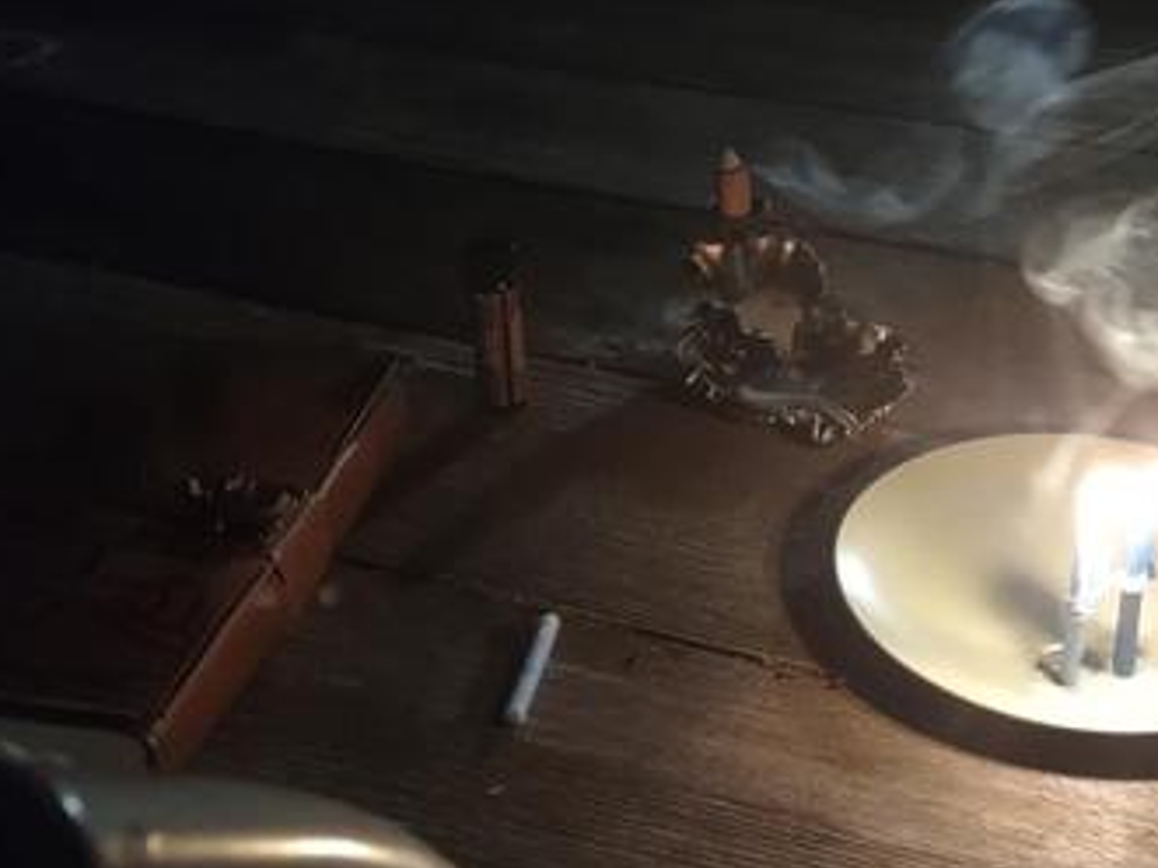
The actual length of the lit candle at <1131, 600> is close to 5 centimetres.
Lengthwise, the small brass figurine comes in at around 12 centimetres.
The actual distance between the lit candle at <1131, 600> and the round plate at <1016, 561> is close to 7 centimetres.
